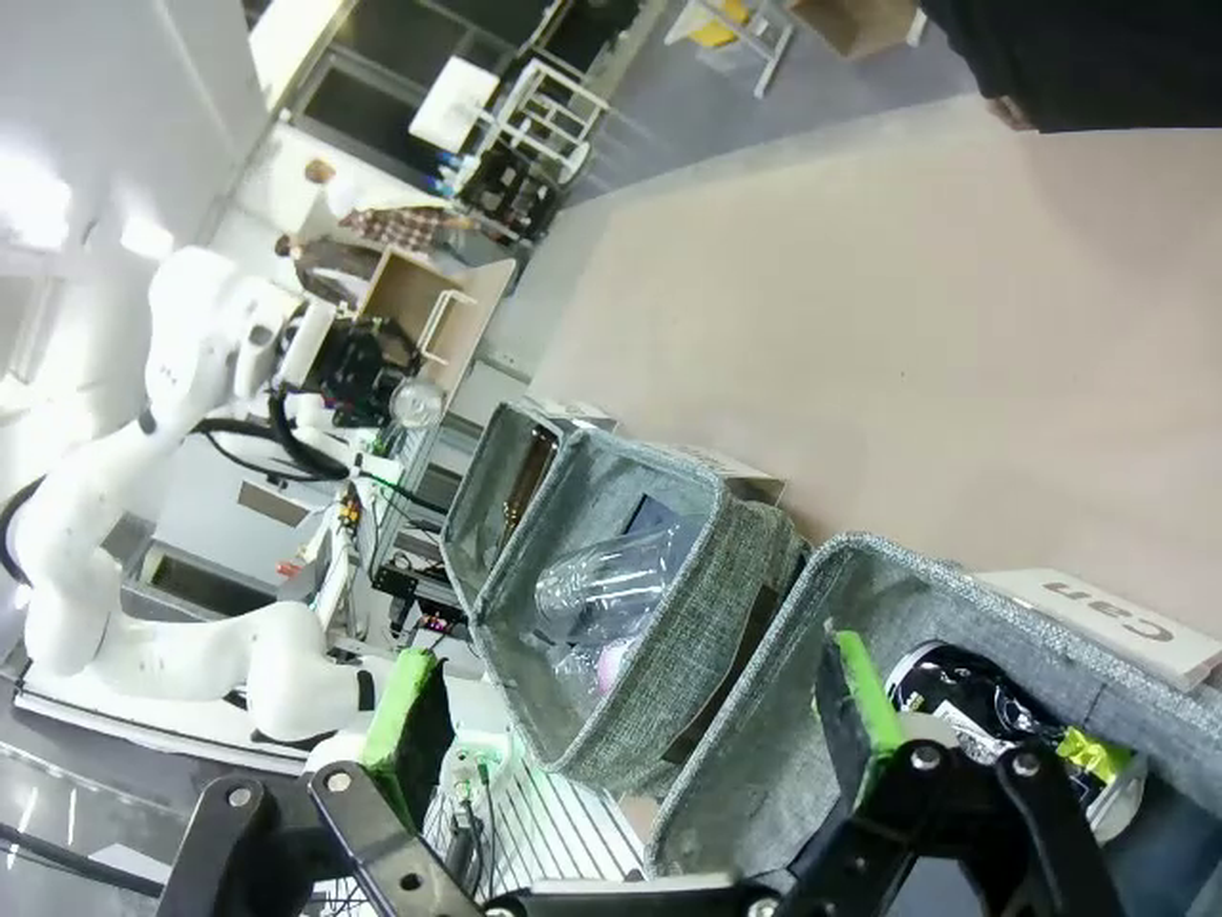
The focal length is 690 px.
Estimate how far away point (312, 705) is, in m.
0.870
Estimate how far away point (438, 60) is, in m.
4.863
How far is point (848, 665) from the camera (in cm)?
12.8
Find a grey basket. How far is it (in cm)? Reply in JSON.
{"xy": [749, 545], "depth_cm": 41.8}
